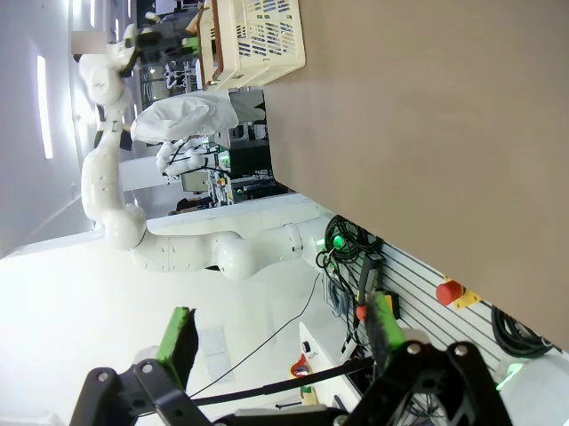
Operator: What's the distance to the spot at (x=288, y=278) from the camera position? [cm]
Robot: 209
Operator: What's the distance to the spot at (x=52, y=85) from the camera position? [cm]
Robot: 265
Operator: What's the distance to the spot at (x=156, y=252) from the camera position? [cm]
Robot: 89
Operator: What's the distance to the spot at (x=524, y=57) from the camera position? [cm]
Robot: 22
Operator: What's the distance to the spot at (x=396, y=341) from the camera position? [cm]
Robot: 11
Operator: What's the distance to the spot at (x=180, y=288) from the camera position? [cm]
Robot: 186
